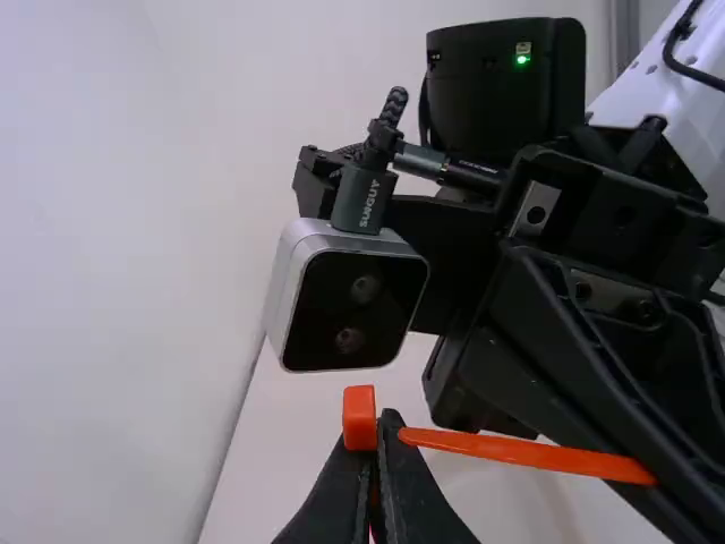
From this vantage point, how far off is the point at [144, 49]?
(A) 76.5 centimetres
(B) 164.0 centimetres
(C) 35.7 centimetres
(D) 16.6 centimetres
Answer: A
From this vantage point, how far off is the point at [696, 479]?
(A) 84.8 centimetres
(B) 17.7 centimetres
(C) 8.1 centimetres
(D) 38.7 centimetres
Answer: C
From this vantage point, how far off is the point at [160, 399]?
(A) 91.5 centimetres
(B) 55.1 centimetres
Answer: B
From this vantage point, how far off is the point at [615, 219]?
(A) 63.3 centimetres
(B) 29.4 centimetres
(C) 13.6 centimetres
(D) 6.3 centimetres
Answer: C
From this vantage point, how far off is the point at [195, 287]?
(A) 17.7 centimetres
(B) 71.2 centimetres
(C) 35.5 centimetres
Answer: B
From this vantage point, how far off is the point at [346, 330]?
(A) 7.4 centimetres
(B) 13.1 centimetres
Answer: B
